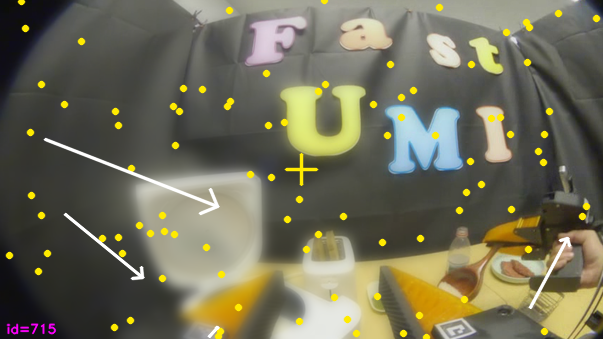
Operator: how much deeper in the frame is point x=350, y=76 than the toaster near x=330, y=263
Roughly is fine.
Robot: 37 cm
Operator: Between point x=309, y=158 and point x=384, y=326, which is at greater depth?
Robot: point x=309, y=158
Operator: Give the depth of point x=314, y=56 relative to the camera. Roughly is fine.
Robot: 91 cm
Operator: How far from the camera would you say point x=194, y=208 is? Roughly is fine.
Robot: 38 cm
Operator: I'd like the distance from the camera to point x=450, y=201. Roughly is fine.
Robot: 83 cm
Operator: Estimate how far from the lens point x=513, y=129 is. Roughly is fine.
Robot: 75 cm
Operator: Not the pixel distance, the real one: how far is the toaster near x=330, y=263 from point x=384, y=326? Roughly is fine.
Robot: 25 cm
